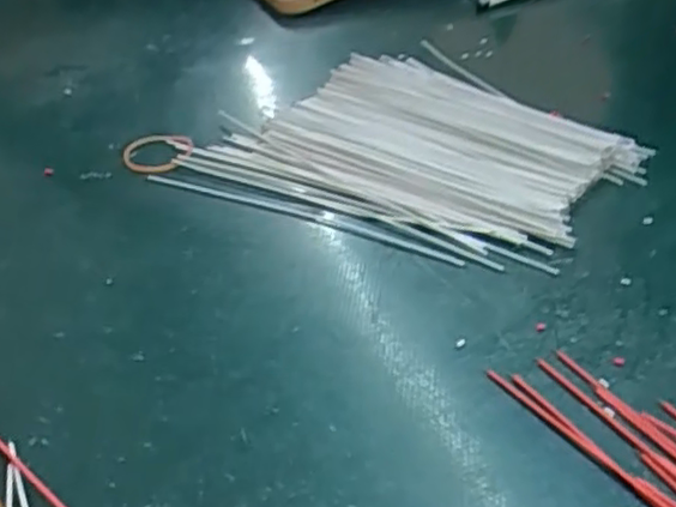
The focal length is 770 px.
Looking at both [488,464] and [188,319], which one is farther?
[188,319]

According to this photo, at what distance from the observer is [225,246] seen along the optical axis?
11.14 inches

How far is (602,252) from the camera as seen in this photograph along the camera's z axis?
0.852ft

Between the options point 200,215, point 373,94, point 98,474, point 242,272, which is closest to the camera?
point 98,474

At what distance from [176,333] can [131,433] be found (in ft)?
0.129

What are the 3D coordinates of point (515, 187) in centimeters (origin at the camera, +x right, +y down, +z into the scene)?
(6.6, -2.5, 28.5)

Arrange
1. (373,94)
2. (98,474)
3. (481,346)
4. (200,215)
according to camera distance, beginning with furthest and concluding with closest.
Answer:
(373,94)
(200,215)
(481,346)
(98,474)

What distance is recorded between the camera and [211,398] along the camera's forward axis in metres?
0.228

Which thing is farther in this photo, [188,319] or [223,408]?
[188,319]

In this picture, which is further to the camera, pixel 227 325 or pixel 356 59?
pixel 356 59

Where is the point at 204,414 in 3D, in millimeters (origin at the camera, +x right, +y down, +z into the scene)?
(-39, 47, 223)

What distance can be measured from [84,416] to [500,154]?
0.179m

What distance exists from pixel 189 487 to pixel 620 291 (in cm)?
14.6

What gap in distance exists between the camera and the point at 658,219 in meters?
0.269

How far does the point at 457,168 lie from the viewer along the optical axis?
301mm

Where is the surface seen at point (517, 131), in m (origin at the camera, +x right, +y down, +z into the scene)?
(0.072, -0.049, 0.306)

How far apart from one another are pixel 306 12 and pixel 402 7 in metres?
0.051

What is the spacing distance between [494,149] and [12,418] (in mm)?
196

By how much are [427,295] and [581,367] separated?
5.4 cm

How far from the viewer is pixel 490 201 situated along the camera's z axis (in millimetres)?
282

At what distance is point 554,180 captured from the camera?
284 mm

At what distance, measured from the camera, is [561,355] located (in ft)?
0.744

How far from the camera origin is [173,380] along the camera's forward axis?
0.235 meters
